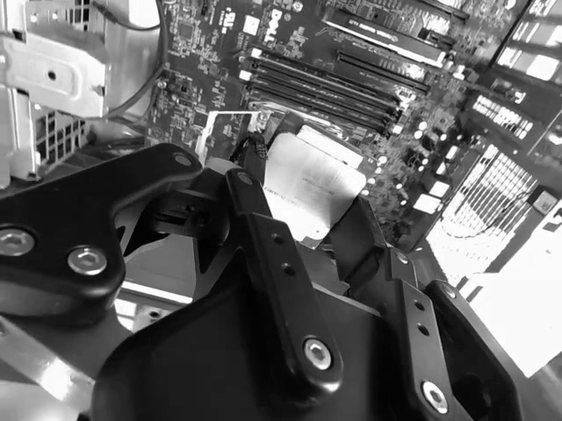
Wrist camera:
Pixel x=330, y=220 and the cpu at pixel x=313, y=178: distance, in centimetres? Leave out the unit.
2.3
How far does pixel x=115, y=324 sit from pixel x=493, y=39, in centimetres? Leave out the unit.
35.7
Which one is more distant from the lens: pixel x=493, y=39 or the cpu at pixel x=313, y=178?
pixel x=493, y=39
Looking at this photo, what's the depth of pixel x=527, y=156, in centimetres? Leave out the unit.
25.9
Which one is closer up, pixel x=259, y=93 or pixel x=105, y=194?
pixel x=105, y=194
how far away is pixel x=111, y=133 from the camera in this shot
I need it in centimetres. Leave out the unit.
37.1
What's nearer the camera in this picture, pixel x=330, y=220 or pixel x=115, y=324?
pixel x=115, y=324
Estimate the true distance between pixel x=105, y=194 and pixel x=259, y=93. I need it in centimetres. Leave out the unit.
26.7
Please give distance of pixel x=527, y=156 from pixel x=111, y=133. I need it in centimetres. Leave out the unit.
38.6
